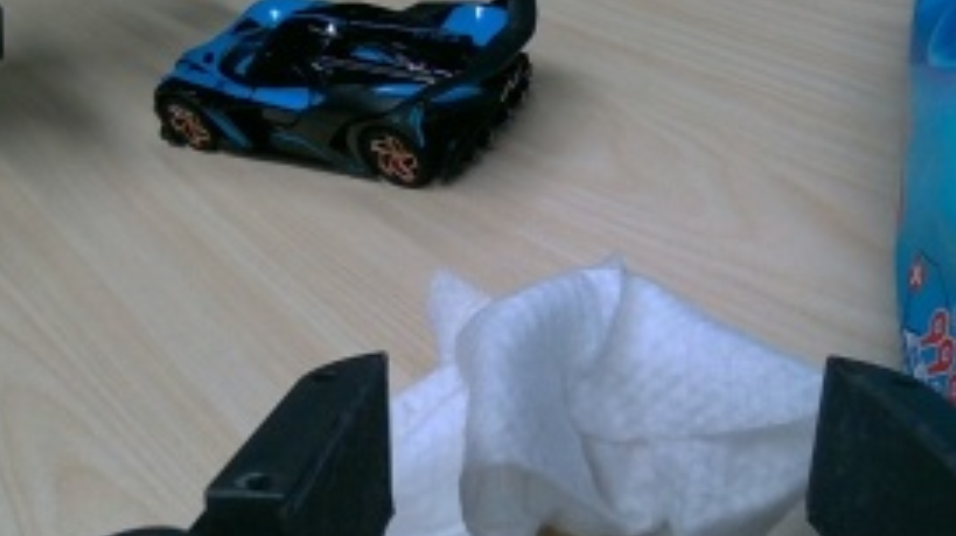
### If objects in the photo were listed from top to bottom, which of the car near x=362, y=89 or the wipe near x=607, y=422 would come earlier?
The car.

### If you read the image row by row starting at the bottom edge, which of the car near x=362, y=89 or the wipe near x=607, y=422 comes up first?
The wipe.

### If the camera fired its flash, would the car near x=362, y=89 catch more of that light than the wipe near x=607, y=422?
No.

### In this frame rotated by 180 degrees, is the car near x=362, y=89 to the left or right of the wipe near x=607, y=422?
Right.

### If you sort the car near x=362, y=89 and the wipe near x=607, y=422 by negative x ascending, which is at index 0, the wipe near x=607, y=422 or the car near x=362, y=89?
The wipe.

